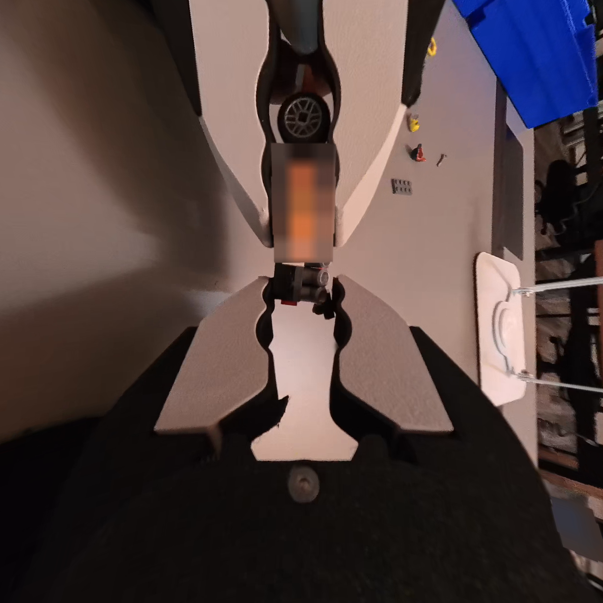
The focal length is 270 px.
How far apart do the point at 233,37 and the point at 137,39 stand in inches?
4.99

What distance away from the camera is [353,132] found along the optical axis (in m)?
0.094

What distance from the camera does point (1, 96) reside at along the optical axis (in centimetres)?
12.6

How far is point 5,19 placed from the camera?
0.128m

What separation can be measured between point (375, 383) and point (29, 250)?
168 millimetres

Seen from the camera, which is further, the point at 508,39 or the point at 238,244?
the point at 508,39

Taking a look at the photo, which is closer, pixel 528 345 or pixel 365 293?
pixel 365 293

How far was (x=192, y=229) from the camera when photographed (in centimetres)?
17.2

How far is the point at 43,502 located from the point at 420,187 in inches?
15.62

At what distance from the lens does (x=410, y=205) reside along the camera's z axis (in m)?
0.309

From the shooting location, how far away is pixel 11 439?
0.403 ft

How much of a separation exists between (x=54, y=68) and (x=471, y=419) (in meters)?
0.237

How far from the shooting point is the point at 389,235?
28.3cm

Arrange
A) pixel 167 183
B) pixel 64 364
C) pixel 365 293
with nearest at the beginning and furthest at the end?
pixel 365 293
pixel 64 364
pixel 167 183

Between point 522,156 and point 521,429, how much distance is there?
53.0 centimetres

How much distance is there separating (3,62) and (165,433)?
0.194 m

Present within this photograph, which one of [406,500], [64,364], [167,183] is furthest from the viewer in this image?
[167,183]

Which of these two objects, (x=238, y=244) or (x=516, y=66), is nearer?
(x=238, y=244)

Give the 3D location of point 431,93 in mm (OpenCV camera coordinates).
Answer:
(176, -282, 352)

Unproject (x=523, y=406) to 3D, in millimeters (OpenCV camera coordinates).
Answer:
(385, 180, 461)

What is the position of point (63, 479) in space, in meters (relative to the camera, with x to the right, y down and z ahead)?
(-0.102, 0.076, 0.117)

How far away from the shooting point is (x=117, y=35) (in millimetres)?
153

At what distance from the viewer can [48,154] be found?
134mm
